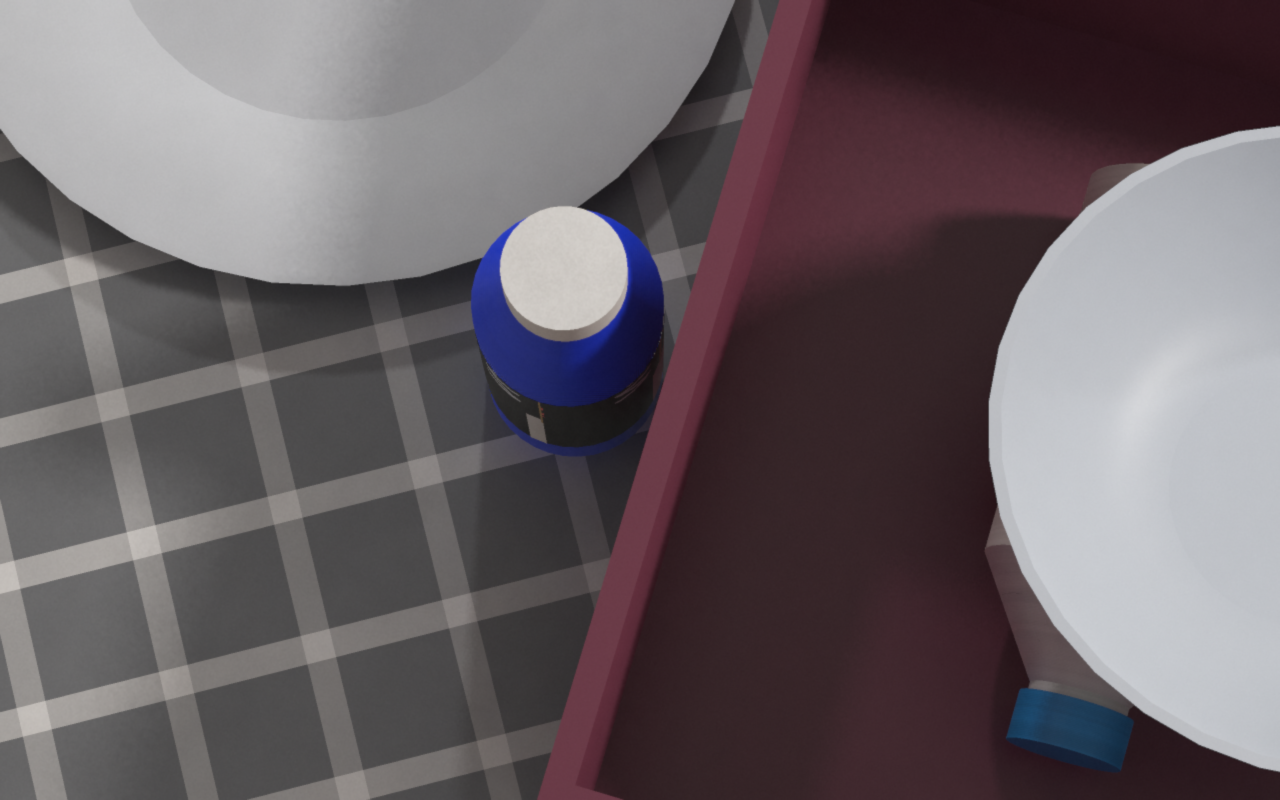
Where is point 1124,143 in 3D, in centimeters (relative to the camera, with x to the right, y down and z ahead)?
(13.2, -7.0, 94.0)

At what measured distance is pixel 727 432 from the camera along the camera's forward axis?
0.925 m

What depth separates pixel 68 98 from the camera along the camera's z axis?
933 millimetres

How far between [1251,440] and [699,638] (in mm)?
159

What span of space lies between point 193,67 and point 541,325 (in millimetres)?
184

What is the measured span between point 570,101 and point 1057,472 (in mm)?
185

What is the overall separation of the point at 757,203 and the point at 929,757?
0.160 metres

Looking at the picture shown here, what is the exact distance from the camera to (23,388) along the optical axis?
0.931 meters

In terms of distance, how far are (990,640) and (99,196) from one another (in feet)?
0.875

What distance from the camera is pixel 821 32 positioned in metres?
0.946

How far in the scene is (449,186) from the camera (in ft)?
3.048

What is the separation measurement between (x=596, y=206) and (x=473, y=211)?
0.036 m

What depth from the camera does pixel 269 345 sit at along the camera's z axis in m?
0.933

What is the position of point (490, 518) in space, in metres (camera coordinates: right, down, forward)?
(-0.040, 0.032, 0.924)

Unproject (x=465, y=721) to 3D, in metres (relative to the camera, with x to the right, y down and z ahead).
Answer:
(-0.046, 0.085, 0.914)

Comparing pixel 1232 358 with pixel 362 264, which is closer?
pixel 1232 358

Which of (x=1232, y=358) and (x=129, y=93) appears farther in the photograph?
(x=129, y=93)

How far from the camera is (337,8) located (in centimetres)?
94.7

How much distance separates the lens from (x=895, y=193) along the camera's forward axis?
0.937 meters

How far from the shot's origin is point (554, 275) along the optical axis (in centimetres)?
81.0
